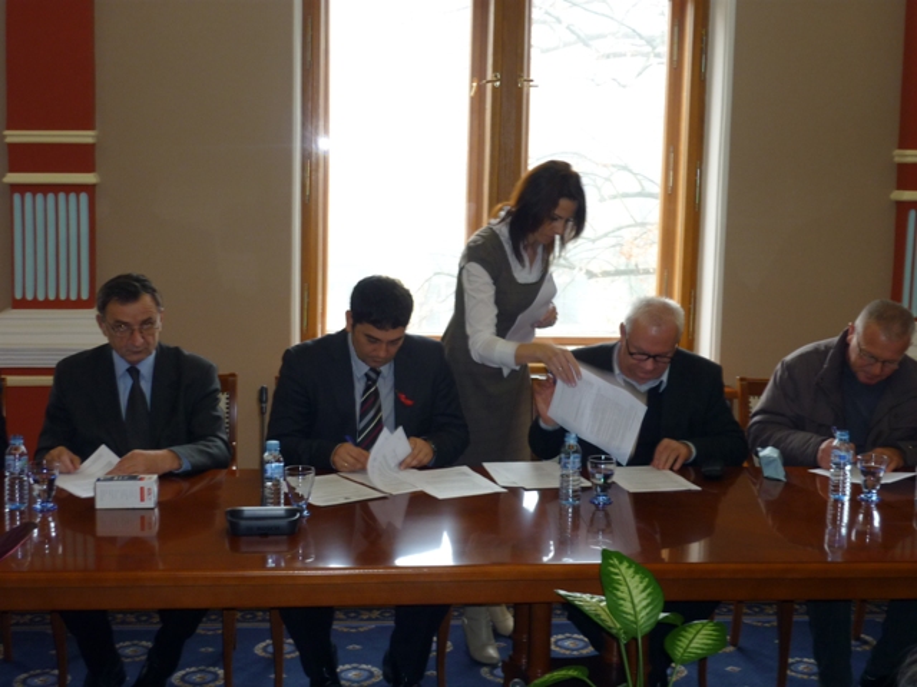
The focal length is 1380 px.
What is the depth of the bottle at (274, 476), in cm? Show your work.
Edge pixels: (273, 439), (272, 506)
Real span ≈ 17.3 cm
Span in pixels = sqrt((273 - 272)^2 + (506 - 439)^2) = 67 px
Distance = focal length * real span / span in pixels = 1380 * 17.3 / 67 = 356.3 cm
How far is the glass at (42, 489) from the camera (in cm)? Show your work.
Edge pixels: (44, 460), (44, 512)
Real span ≈ 13.3 cm
Span in pixels = 512 - 460 = 52 px
Distance = focal length * real span / span in pixels = 1380 * 13.3 / 52 = 353.0 cm
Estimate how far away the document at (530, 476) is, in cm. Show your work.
Edge pixels: (495, 481), (586, 479)
Real span ≈ 26.7 cm
Span in pixels = sqrt((586 - 495)^2 + (481 - 479)^2) = 91 px
Distance = focal length * real span / span in pixels = 1380 * 26.7 / 91 = 404.9 cm
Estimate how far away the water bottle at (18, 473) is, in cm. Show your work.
Edge pixels: (16, 435), (16, 510)
Real span ≈ 19.1 cm
Span in pixels = 510 - 435 = 75 px
Distance = focal length * real span / span in pixels = 1380 * 19.1 / 75 = 351.4 cm
